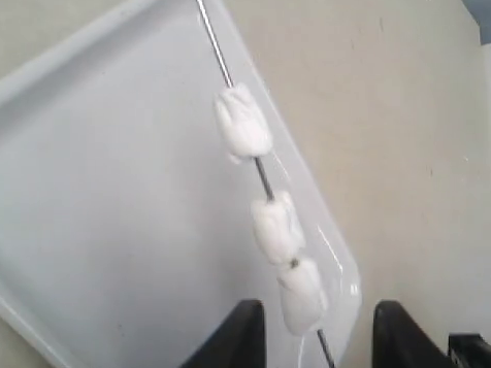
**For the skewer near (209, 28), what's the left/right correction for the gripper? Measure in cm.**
About 6.0cm left, I think.

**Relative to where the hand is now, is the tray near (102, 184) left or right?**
Confirmed: left.

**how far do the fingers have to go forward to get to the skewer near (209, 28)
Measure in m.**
0.195m along the approach axis.

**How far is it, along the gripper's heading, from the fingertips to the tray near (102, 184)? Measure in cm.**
10.7cm.

